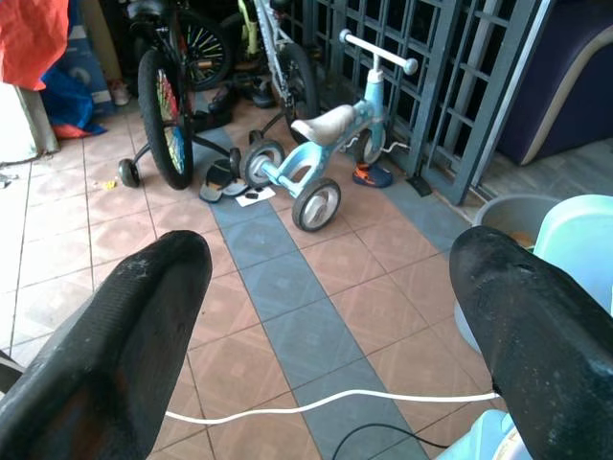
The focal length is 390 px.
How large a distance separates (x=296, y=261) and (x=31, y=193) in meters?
0.985

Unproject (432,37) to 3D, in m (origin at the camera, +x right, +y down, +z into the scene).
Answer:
(0.363, -0.563, 1.144)

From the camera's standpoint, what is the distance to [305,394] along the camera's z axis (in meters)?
0.867

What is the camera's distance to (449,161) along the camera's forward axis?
4.248 ft

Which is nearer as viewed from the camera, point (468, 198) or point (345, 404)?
point (345, 404)

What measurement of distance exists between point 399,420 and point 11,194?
1443 mm

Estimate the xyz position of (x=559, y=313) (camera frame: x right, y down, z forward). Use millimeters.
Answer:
(41, 14, 64)

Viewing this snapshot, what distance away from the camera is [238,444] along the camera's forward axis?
793 millimetres

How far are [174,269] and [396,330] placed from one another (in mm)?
966

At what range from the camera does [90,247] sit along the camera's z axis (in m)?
1.174

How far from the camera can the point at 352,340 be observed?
0.960 metres

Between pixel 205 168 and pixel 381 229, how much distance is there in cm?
68.9

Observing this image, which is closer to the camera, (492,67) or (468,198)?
(492,67)

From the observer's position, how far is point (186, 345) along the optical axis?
0.089m

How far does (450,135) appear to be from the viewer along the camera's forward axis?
124.4 centimetres

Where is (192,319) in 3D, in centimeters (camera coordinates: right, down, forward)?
(-2.8, 2.2, 9.2)

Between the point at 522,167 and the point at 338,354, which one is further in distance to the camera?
the point at 522,167

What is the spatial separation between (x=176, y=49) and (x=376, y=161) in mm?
792

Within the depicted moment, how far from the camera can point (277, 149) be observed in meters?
1.311

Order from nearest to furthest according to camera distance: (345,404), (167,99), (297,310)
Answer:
(345,404) < (297,310) < (167,99)

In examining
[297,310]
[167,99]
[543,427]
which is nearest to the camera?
[543,427]

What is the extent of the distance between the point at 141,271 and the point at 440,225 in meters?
1.245

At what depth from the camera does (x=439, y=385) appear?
880 millimetres
